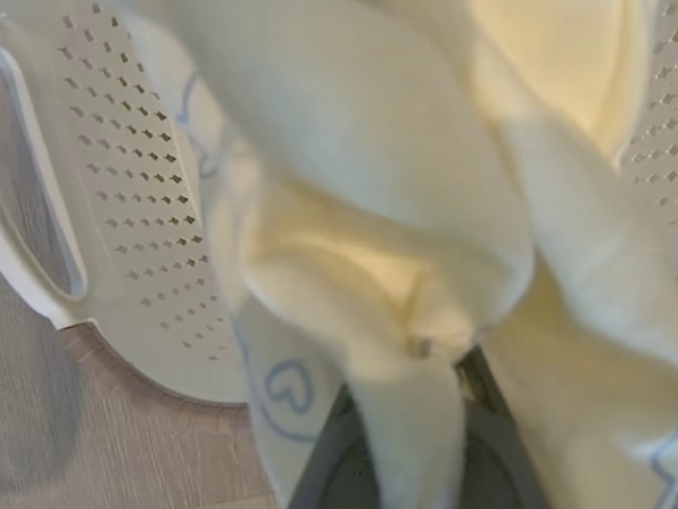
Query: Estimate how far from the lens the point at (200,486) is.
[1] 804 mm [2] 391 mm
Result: 2
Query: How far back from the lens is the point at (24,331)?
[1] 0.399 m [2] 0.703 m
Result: 1
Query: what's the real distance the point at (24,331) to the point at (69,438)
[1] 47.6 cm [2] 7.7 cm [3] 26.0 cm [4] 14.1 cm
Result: 2
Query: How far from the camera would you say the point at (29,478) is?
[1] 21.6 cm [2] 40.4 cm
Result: 2
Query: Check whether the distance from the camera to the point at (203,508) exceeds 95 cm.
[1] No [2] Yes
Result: 1
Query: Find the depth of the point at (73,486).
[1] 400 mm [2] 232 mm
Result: 1
